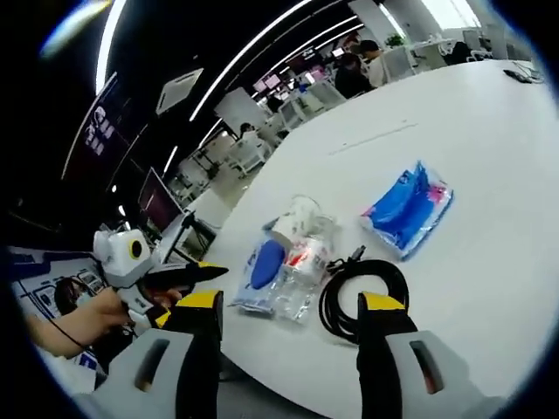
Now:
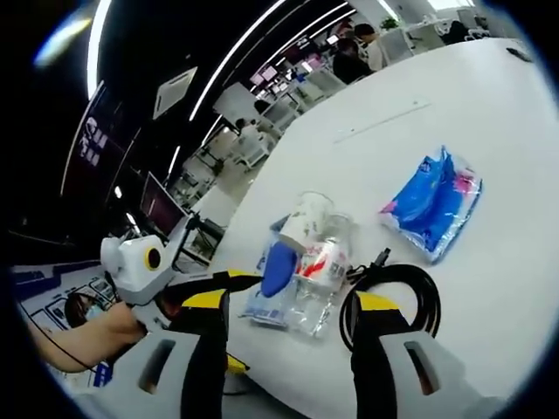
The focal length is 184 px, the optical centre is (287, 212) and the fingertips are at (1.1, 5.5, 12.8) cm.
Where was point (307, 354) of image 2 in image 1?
[291, 340]
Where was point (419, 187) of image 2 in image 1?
[396, 196]
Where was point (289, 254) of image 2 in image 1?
[279, 250]
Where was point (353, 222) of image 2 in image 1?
[336, 223]
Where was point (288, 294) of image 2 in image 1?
[275, 285]
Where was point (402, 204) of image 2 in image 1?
[379, 210]
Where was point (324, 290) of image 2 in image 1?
[307, 280]
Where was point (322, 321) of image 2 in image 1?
[304, 308]
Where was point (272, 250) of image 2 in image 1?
[263, 248]
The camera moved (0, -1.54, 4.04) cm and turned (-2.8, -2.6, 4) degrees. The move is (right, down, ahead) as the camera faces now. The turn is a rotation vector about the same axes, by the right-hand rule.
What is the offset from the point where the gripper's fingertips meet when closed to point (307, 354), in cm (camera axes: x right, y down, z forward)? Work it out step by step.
Same point in image 1: (291, 340)
Lens distortion: too large to triangulate
Estimated depth: about 18.4 cm
Right of the camera: about 2.6 cm
Down from the camera: about 18.3 cm
Offset = (right, down, depth) - fingertips = (2.6, 18.3, 18.4) - (1.1, 5.5, 12.8) = (1.5, 12.8, 5.6) cm
Between the fingers? no
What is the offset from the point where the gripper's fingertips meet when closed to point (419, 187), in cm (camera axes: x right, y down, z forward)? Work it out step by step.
Same point in image 1: (396, 196)
Lens distortion: too large to triangulate
Estimated depth: about 20.4 cm
Right of the camera: about 18.1 cm
Down from the camera: about -3.5 cm
Offset = (right, down, depth) - fingertips = (18.1, -3.5, 20.4) - (1.1, 5.5, 12.8) = (17.0, -9.0, 7.6) cm
Between the fingers? no
